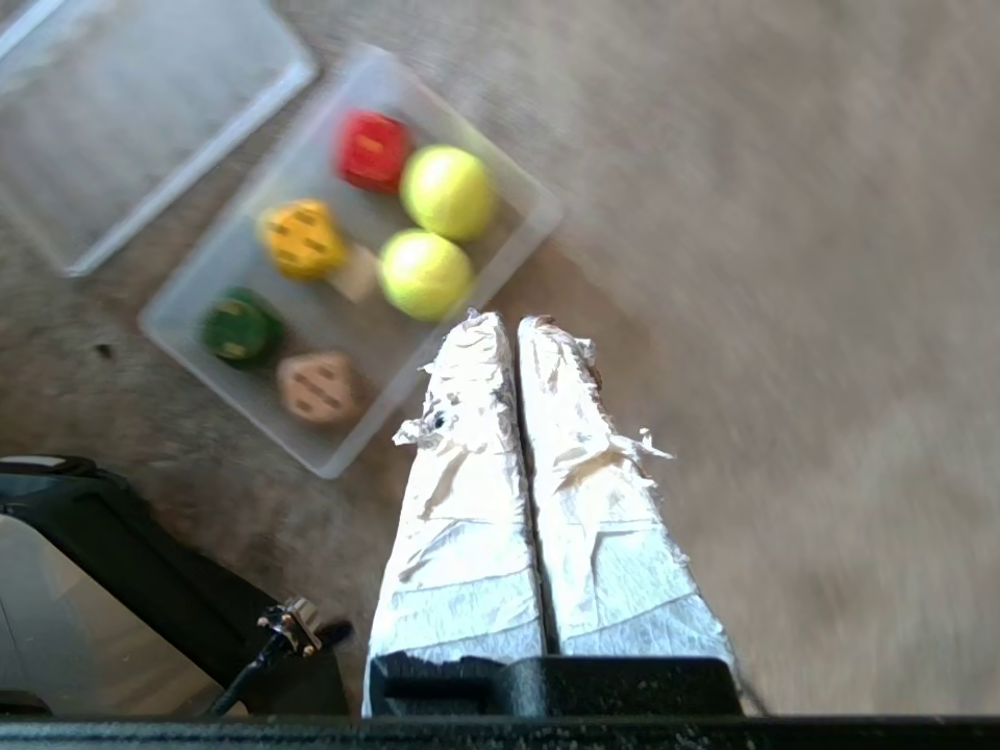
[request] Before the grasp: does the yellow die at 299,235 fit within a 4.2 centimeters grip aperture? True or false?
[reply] false
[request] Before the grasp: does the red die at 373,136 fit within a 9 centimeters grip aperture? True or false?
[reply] true
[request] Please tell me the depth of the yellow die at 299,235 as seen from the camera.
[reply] Approximately 51.9 centimeters.
